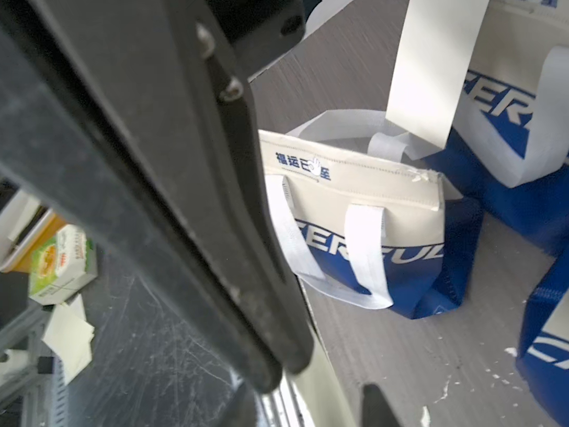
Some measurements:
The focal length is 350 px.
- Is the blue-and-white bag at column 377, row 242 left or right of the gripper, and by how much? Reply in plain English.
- My estimate is 3.7 cm right.
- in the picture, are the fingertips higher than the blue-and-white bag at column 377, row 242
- No.
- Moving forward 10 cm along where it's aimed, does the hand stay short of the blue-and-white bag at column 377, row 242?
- yes
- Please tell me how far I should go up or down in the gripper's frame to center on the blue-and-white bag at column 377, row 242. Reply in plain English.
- The gripper should go 4.2 cm down.
